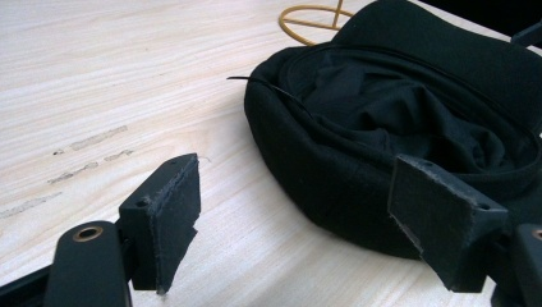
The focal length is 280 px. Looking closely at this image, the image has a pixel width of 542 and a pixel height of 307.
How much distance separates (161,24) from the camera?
346mm

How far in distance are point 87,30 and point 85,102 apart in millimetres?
137

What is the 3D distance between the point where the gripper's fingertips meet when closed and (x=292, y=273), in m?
0.08

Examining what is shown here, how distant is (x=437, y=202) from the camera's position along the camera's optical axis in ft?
0.25

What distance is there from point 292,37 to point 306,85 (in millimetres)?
179

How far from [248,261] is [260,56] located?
0.787ft

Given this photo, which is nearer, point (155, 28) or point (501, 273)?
point (501, 273)

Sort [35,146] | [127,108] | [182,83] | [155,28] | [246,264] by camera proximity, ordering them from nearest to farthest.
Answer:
[246,264] < [35,146] < [127,108] < [182,83] < [155,28]

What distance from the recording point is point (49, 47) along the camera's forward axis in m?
0.28

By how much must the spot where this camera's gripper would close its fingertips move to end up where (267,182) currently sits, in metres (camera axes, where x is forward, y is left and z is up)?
(0.088, 0.012, -0.013)

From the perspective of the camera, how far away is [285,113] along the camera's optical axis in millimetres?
179

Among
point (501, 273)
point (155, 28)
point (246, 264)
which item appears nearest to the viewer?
point (501, 273)

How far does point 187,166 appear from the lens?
9.1 centimetres

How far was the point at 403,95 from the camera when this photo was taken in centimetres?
18.8

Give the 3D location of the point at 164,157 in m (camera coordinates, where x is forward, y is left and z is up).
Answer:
(0.203, 0.078, -0.003)

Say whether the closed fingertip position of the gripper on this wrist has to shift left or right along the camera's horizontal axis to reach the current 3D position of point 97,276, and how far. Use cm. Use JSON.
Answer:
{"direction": "left", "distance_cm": 4.2}

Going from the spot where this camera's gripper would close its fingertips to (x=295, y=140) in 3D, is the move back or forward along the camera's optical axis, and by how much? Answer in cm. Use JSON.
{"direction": "forward", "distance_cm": 5.5}

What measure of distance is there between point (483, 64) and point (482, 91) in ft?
0.09

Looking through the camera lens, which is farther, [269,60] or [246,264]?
[269,60]

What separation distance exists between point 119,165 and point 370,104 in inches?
6.99

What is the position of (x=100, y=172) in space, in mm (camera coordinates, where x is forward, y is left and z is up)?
(188, 116, -12)

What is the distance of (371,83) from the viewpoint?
25.0 centimetres

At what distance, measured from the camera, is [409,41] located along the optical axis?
270 millimetres

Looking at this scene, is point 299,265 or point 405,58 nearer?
point 299,265

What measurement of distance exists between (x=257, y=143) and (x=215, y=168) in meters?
0.04

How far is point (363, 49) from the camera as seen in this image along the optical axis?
0.883 feet

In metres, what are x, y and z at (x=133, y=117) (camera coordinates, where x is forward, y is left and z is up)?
(0.228, 0.113, 0.030)
